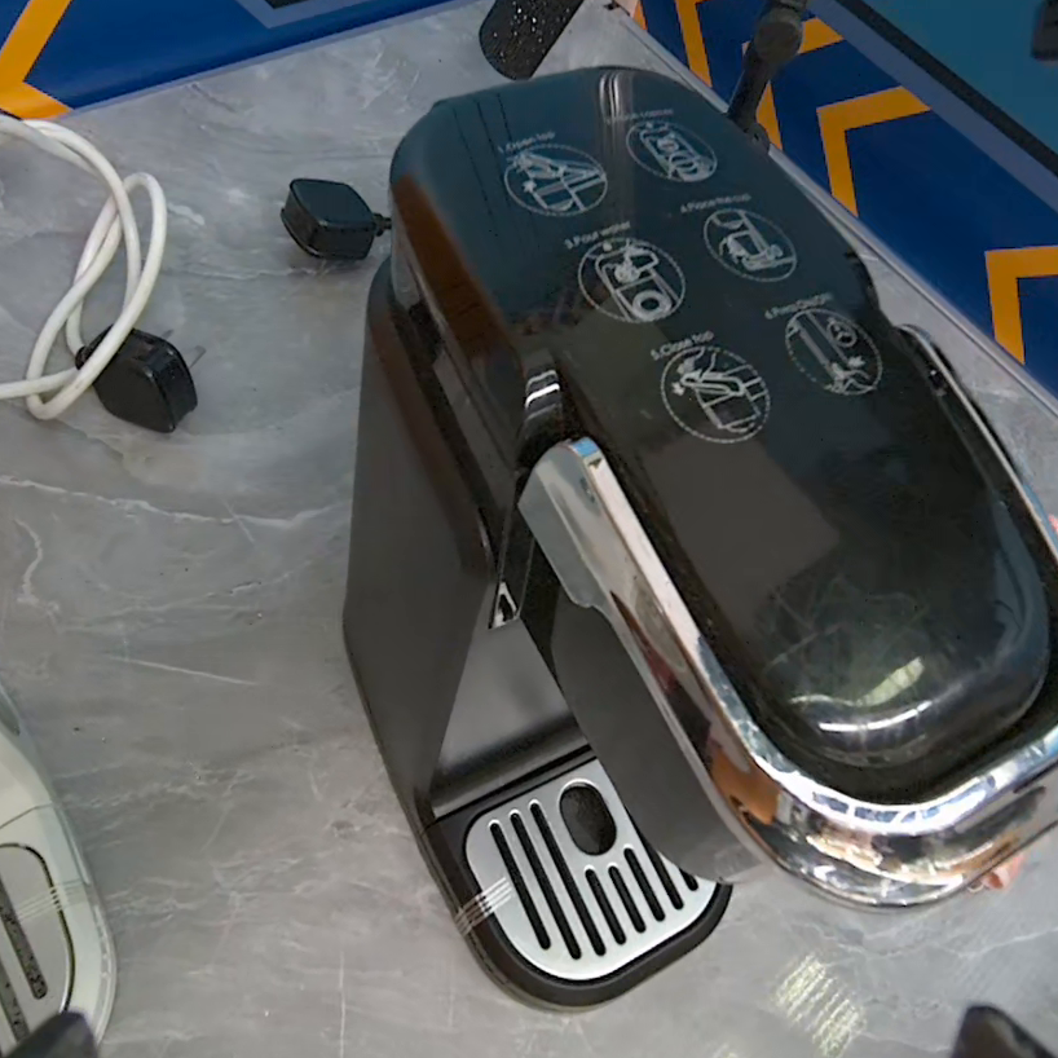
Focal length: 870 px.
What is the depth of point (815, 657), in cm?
15.3
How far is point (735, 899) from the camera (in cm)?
36.8
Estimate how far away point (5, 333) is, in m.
0.435
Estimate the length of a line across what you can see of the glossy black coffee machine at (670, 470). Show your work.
Actual size ≈ 17.8 cm
Edges: (553, 76), (789, 872)
Apparent size = √((789 − 553)² + (872 − 76)²) = 830 px
